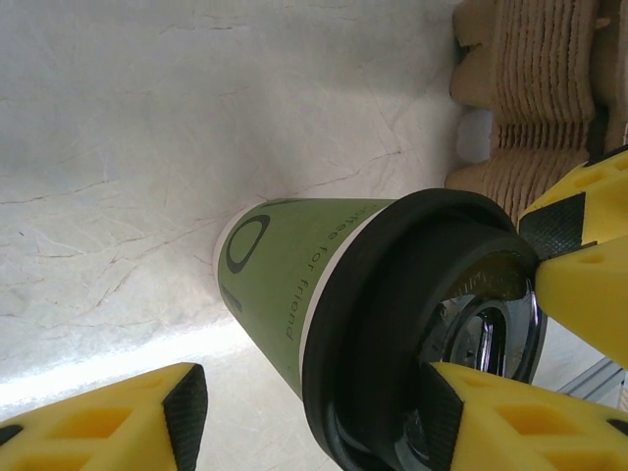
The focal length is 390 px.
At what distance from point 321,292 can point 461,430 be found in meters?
0.043

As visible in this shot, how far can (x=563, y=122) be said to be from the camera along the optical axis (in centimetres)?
19.8

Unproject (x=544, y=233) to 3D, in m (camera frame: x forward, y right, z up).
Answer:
(0.136, 0.084, 0.001)

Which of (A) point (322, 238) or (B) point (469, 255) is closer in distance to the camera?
(B) point (469, 255)

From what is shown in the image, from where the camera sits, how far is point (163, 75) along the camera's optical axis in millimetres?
157

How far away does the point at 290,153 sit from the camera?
0.197 meters

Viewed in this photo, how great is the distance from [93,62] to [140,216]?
61mm

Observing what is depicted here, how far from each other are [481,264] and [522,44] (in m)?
0.157

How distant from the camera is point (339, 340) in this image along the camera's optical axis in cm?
9.1

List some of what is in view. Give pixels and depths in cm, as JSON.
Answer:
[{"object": "cup", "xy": [295, 264], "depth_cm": 11.7}]

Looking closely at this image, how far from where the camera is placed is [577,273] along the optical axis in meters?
0.098

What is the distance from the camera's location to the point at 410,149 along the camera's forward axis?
24.6 cm

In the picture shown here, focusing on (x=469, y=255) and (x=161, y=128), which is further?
(x=161, y=128)

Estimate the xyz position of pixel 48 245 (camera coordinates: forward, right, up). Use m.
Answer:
(0.145, -0.099, -0.003)

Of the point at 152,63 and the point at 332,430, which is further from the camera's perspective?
the point at 152,63

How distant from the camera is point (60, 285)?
0.150 metres

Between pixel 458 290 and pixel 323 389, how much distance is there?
4.0cm

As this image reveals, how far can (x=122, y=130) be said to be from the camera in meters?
0.152
